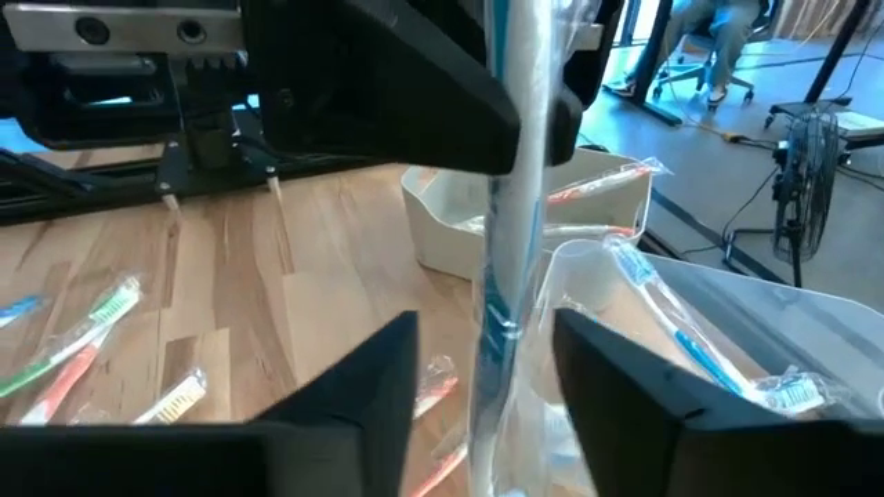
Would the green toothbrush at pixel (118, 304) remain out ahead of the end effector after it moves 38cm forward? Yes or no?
no
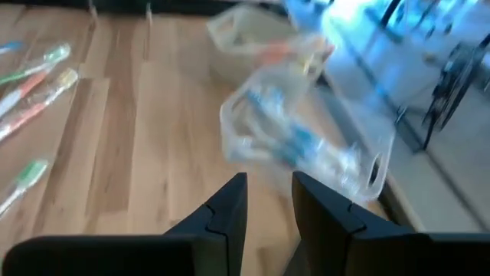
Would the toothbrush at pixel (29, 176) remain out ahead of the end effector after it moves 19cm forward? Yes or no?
no
